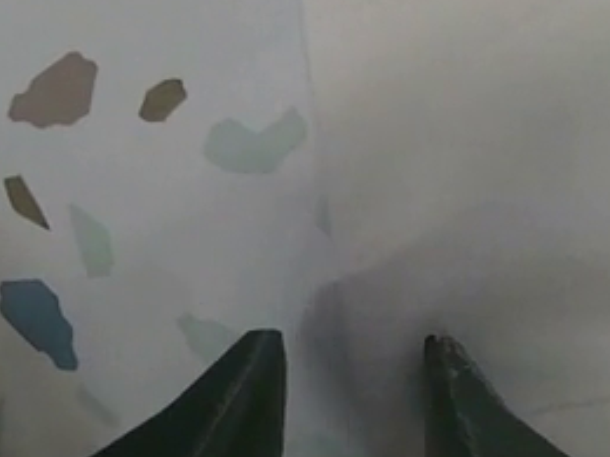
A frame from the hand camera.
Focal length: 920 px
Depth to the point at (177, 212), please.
around 16.8 centimetres
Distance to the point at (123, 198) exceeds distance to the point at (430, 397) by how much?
around 4.9 centimetres
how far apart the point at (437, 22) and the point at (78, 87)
around 6.9 centimetres
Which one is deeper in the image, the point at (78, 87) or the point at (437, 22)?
the point at (78, 87)
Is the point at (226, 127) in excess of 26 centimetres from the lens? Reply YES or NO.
NO
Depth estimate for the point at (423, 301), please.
around 15.2 centimetres
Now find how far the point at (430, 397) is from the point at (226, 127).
around 6.4 centimetres
